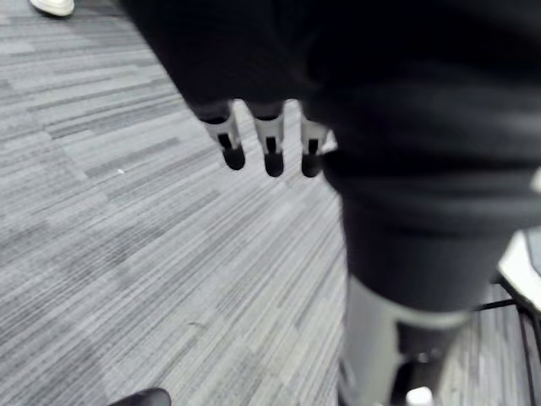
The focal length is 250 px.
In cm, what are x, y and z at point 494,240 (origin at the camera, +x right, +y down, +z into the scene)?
(5.4, 0.7, 6.4)

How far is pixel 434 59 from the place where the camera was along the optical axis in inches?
1.95

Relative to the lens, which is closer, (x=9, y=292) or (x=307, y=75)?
(x=307, y=75)

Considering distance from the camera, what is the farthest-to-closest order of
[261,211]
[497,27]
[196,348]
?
[261,211] > [196,348] > [497,27]

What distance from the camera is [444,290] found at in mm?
71

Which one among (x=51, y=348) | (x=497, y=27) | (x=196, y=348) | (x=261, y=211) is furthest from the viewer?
(x=261, y=211)

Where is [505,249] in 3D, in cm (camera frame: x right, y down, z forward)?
(5.9, 1.0, 6.6)

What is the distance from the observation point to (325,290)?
28.71 inches

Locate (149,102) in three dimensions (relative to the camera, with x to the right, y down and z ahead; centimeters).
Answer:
(-35.6, -29.9, 71.0)

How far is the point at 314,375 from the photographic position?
23.60 inches

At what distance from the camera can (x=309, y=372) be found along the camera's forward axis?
0.59 m

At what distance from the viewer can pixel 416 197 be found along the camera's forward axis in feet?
0.20

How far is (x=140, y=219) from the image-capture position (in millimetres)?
555

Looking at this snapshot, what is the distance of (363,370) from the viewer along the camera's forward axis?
91 millimetres

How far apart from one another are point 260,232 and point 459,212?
0.65 metres

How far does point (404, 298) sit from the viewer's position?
0.246 feet

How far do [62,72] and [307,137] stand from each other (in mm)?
778

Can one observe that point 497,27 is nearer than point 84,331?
Yes

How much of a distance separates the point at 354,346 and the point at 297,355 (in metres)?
0.58

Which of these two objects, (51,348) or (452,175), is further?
(51,348)

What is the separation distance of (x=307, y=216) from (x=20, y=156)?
69.1cm

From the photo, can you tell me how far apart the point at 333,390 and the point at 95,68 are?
1006 mm

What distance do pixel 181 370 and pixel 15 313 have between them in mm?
280
